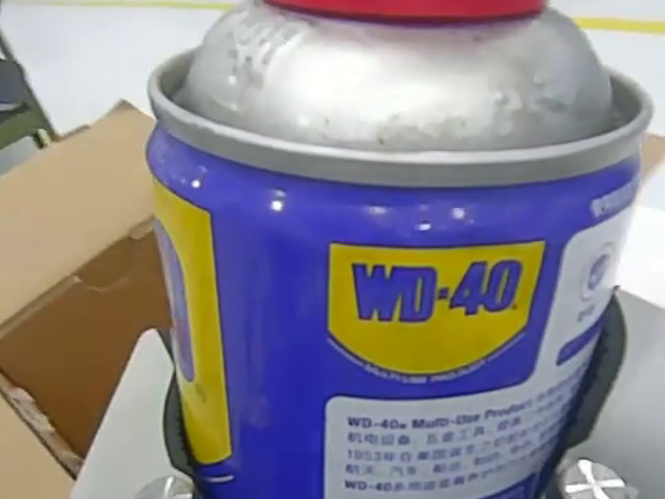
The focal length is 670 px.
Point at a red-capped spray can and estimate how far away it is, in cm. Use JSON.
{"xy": [401, 212], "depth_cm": 6.5}
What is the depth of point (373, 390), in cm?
7.7
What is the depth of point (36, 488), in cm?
32.5
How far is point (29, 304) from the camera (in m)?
0.46
